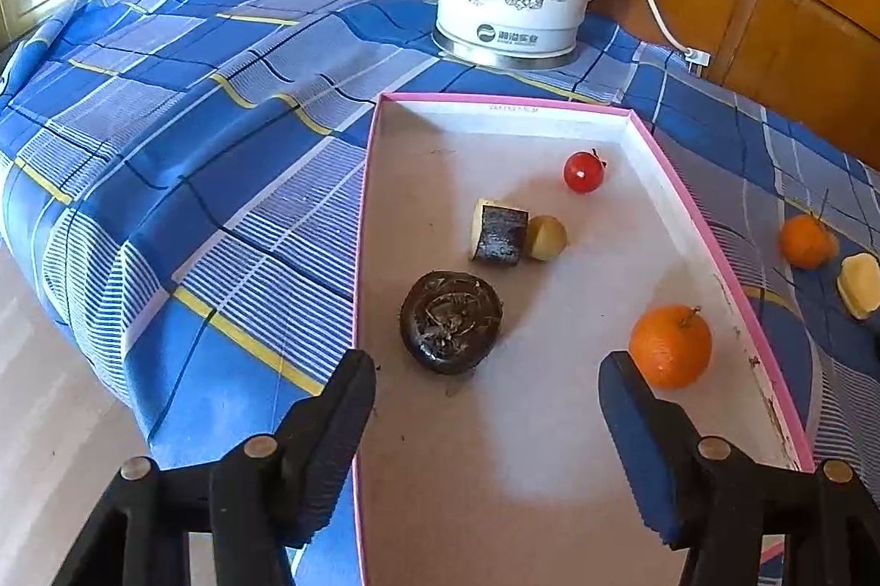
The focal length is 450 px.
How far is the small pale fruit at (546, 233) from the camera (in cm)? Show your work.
Real size ≈ 2.4 cm
Edges: (544, 261), (549, 215)
Size in the image = √((549 − 544)² + (261 − 215)²) = 46 px
Distance from the camera = focal length × real size ÷ size in the image = 450 × 2.4 ÷ 46 = 23.5 cm
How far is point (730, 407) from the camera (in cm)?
18.8
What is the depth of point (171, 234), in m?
0.200
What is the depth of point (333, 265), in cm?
22.0
